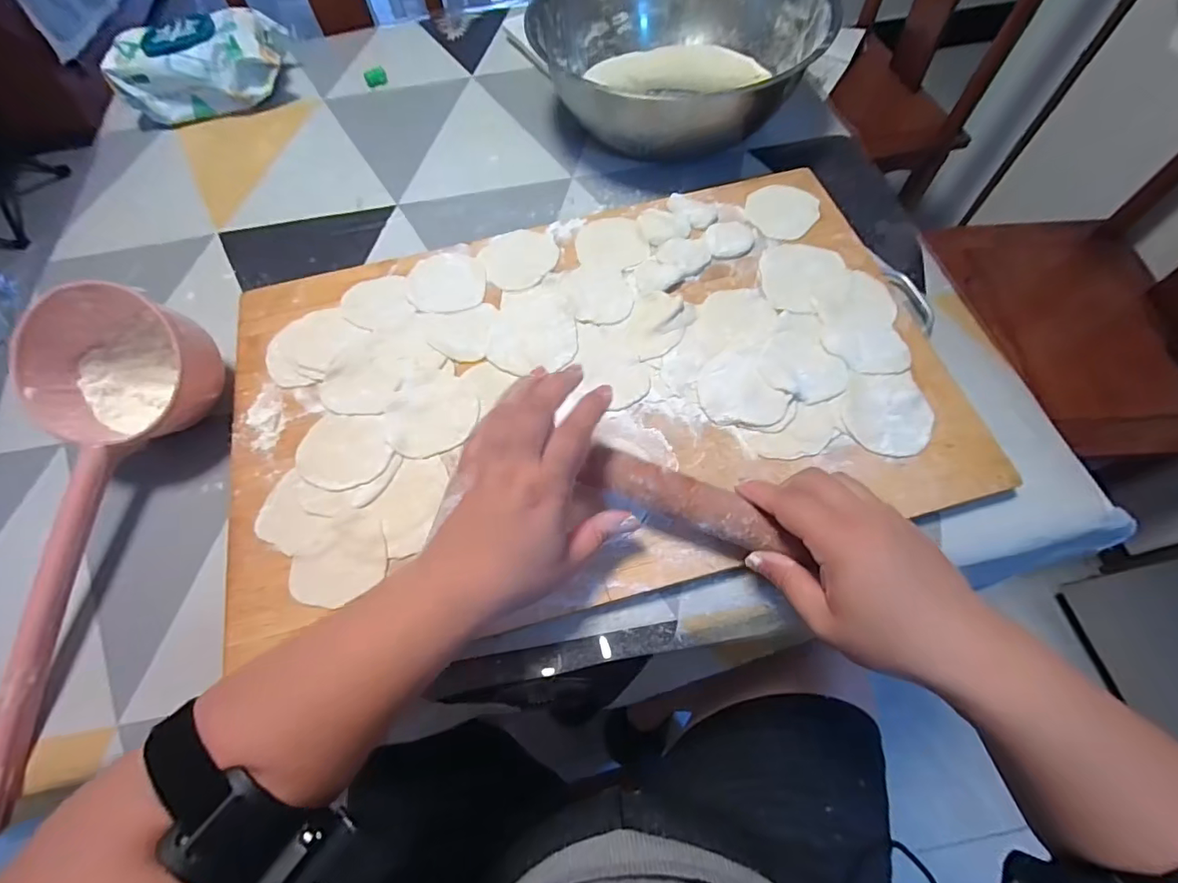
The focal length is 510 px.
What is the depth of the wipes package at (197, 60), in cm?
60.5
